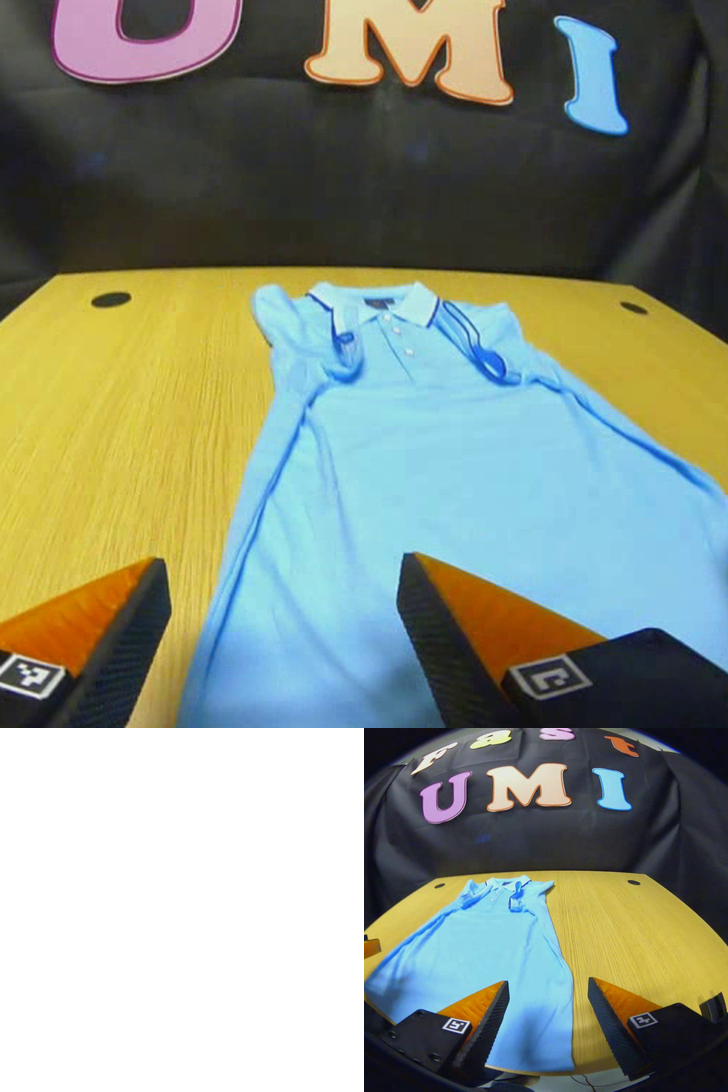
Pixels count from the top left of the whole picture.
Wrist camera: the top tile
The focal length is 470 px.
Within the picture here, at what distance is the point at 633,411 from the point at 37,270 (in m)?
0.791

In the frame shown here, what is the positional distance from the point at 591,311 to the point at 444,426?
44.6 centimetres

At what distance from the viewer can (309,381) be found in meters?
0.361

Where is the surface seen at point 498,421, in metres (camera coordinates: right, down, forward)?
(0.108, 0.051, 0.352)

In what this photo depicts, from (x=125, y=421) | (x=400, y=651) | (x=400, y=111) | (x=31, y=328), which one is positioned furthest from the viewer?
(x=400, y=111)

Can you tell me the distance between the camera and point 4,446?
248 millimetres

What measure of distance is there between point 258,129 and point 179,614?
2.000ft

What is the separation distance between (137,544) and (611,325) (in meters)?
0.648

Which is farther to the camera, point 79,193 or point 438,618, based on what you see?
point 79,193

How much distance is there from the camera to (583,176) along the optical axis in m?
0.675

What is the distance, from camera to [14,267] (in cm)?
51.8

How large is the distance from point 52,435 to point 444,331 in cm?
39.2

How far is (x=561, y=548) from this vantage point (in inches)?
9.33

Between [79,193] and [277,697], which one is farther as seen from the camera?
[79,193]

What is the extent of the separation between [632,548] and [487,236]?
1.942ft

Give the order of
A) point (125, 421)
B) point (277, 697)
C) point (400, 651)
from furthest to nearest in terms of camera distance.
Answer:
point (125, 421) > point (400, 651) > point (277, 697)

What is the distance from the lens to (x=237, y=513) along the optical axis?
0.238 meters

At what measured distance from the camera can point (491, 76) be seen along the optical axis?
55.1 cm

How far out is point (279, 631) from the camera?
0.576ft

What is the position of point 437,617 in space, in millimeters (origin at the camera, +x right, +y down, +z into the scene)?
(23, 77, 105)

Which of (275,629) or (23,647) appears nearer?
(23,647)

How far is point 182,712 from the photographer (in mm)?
126

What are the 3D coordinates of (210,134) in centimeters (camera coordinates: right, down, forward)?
(-18.9, -35.0, 51.4)
